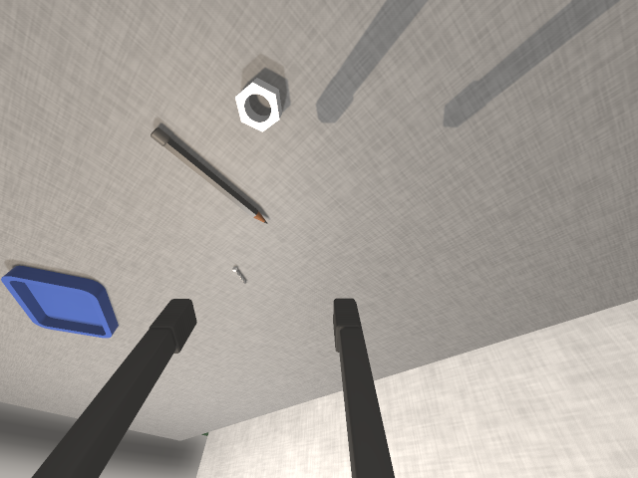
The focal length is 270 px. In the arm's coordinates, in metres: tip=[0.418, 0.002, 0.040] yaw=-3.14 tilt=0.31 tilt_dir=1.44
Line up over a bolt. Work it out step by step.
Bolt: at (239, 274)
Where the gripper would land: (293, 176)
Error right in the picture ≈ -0.065 m
Error up in the picture ≈ -0.120 m
Picture right, in the arm's axes = (cos(yaw), sin(yaw)) = (cos(-3.14), sin(-3.14)) = (-1.000, -0.002)
Picture up, in the arm's axes = (-sin(yaw), cos(yaw)) = (0.002, -1.000)
Move = error right · picture right + error up · picture up = -0.065 · (-1.000, -0.002) + (-0.120) · (0.002, -1.000) = (0.065, 0.120) m
Target = tip + move = (0.418, 0.002) + (0.065, 0.120) = (0.483, 0.122) m
Distance to move = √(0.065² + 0.120²) = 0.136 m
Lined up before the move (within 0.02 m)? 0.136 ≥ 0.02, so no
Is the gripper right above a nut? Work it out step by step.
Nut: at (249, 113)
Where the gripper would land: (293, 176)
Error right in the picture ≈ -0.026 m
Error up in the picture ≈ 0.050 m
Picture right, in the arm's axes = (cos(yaw), sin(yaw)) = (cos(-3.14), sin(-3.14)) = (-1.000, -0.002)
Picture up, in the arm's axes = (-sin(yaw), cos(yaw)) = (0.002, -1.000)
Move = error right · picture right + error up · picture up = -0.026 · (-1.000, -0.002) + 0.050 · (0.002, -1.000) = (0.026, -0.050) m
Target = tip + move = (0.418, 0.002) + (0.026, -0.050) = (0.444, -0.048) m
Distance to move = √(0.026² + (-0.050)²) = 0.056 m
Lined up (within 0.02 m)? 0.056 ≥ 0.02, so no
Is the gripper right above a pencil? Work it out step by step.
Pencil: at (204, 172)
Where the gripper would land: (293, 176)
Error right in the picture ≈ -0.068 m
Error up in the picture ≈ 0.005 m
Picture right, in the arm's axes = (cos(yaw), sin(yaw)) = (cos(-3.14), sin(-3.14)) = (-1.000, -0.002)
Picture up, in the arm's axes = (-sin(yaw), cos(yaw)) = (0.002, -1.000)
Move = error right · picture right + error up · picture up = -0.068 · (-1.000, -0.002) + 0.005 · (0.002, -1.000) = (0.068, -0.005) m
Target = tip + move = (0.418, 0.002) + (0.068, -0.005) = (0.486, -0.003) m
Distance to move = √(0.068² + (-0.005)²) = 0.068 m
Lined up (within 0.02 m)? 0.068 ≥ 0.02, so no
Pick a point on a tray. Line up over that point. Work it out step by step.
Tray: at (62, 303)
Where the gripper would land: (293, 176)
Error right in the picture ≈ -0.308 m
Error up in the picture ≈ -0.189 m
Picture right, in the arm's axes = (cos(yaw), sin(yaw)) = (cos(-3.14), sin(-3.14)) = (-1.000, -0.002)
Picture up, in the arm's axes = (-sin(yaw), cos(yaw)) = (0.002, -1.000)
Move = error right · picture right + error up · picture up = -0.308 · (-1.000, -0.002) + (-0.189) · (0.002, -1.000) = (0.308, 0.190) m
Target = tip + move = (0.418, 0.002) + (0.308, 0.190) = (0.726, 0.192) m
Distance to move = √(0.308² + 0.190²) = 0.362 m
Lined up before the move (within 0.02 m)? 0.362 ≥ 0.02, so no
